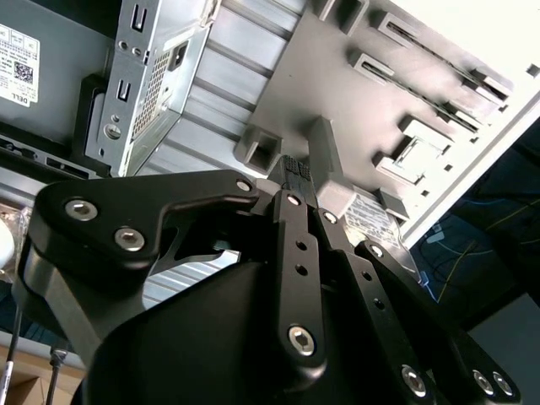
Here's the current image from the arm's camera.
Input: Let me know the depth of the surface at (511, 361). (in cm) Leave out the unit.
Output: 157.5
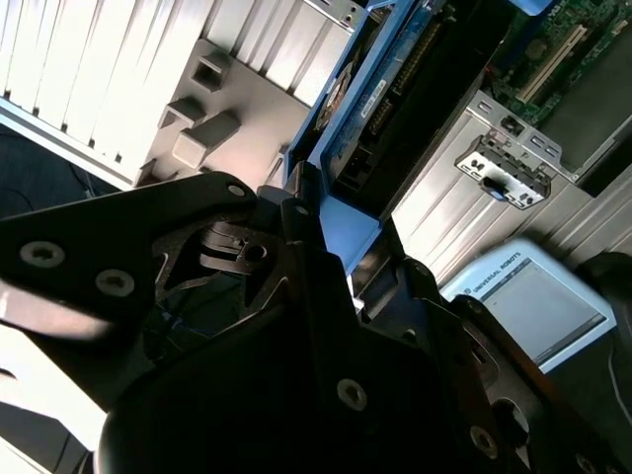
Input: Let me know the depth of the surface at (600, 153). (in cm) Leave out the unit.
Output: 31.7
